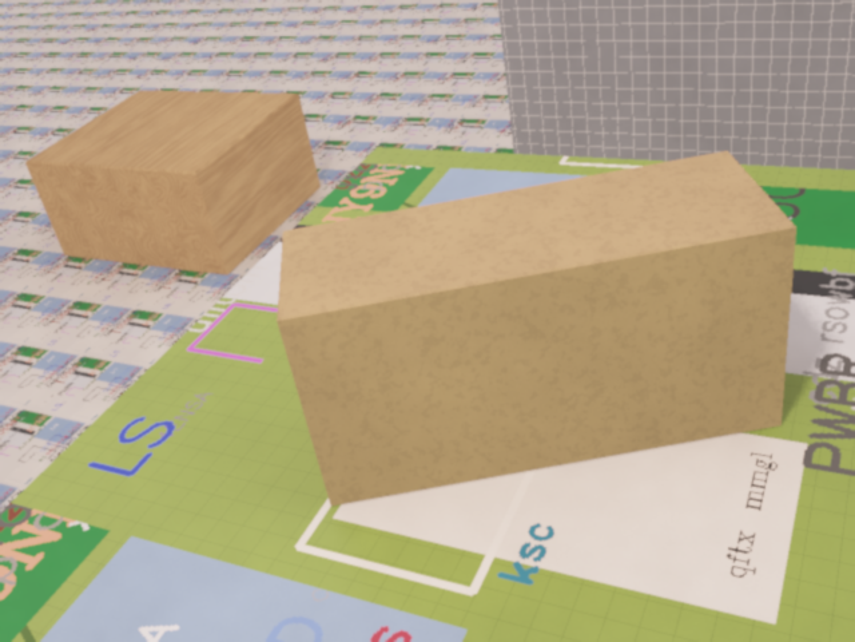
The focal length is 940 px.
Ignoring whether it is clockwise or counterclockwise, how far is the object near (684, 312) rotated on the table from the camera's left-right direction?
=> Approximately 5°
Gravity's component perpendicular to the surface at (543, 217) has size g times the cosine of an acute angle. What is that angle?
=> Approximately 0°
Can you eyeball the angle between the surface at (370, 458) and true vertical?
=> Approximately 0°
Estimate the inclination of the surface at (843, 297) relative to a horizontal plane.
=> Approximately 0°
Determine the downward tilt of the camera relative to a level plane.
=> Approximately 34°
